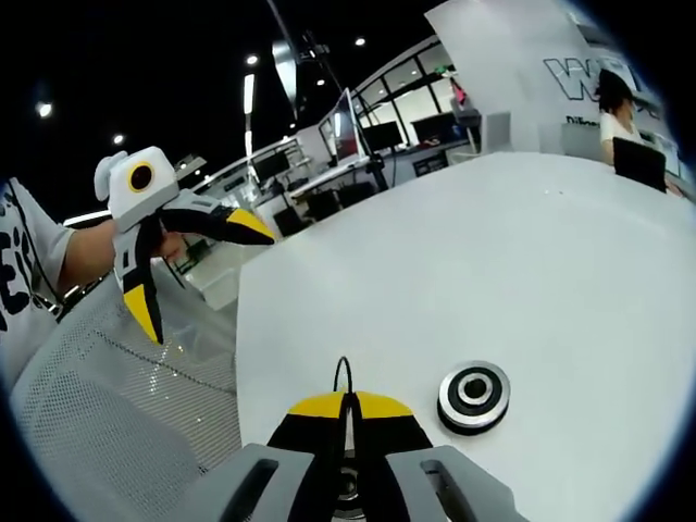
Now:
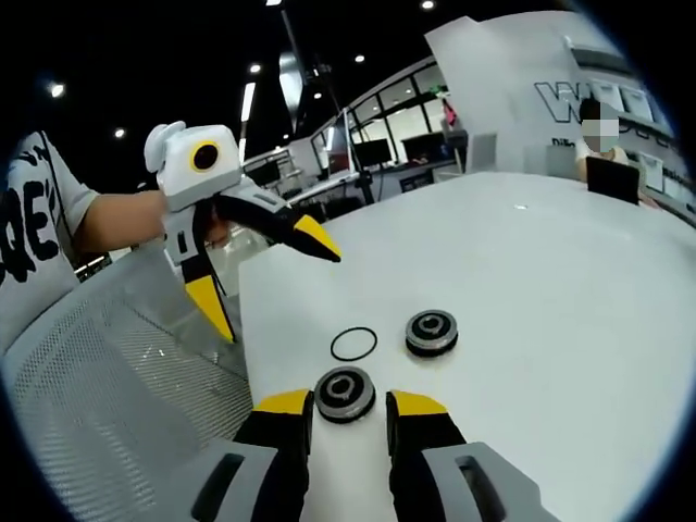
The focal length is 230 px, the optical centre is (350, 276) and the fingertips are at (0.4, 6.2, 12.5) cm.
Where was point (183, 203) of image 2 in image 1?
[129, 223]
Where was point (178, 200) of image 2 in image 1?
[125, 221]
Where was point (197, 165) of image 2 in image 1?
[135, 187]
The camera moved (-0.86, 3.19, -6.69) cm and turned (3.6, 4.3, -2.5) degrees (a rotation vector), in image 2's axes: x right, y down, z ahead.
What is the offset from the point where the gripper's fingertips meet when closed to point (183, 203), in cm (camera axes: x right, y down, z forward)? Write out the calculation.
Same point in image 1: (129, 223)
Lens distortion: too large to triangulate
Depth ≈ 14.9 cm
Right of the camera ≈ -14.0 cm
Down from the camera ≈ -6.1 cm
Offset = (right, down, depth) − fingertips = (-14.0, -6.1, 14.9) − (0.4, 6.2, 12.5) = (-14.4, -12.3, 2.4) cm
Would closing now pinch that exact spot? no
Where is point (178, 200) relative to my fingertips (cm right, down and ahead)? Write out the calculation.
Same point in image 1: (125, 221)
Lens distortion: too large to triangulate
Depth ≈ 14.2 cm
Right of the camera ≈ -14.0 cm
Down from the camera ≈ -6.2 cm
Offset = (right, down, depth) − fingertips = (-14.0, -6.2, 14.2) − (0.4, 6.2, 12.5) = (-14.4, -12.4, 1.7) cm
Would closing now pinch that exact spot? no
